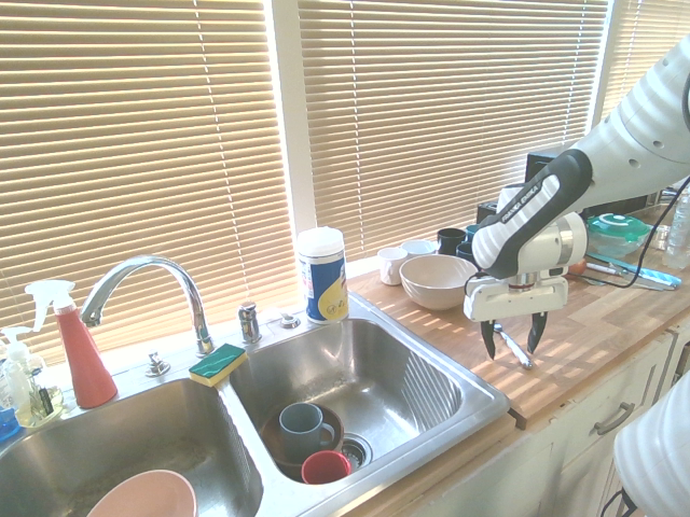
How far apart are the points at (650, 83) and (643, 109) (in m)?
0.025
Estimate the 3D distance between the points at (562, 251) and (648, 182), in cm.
19.1
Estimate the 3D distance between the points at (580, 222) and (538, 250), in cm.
8.6
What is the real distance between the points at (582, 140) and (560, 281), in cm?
36.1
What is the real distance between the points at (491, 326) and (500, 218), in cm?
28.5
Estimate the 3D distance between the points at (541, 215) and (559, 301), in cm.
34.1
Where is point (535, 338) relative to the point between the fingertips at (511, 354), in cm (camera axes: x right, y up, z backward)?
4.0, 3.6, 1.8
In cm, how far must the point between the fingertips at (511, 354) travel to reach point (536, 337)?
6.0
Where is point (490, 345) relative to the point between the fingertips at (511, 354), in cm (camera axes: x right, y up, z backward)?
-5.4, 2.6, 2.9
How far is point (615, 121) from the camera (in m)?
0.474
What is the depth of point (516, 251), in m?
0.622
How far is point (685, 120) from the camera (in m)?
0.411
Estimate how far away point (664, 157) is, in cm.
44.5
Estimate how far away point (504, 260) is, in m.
0.634
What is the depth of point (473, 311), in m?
0.803
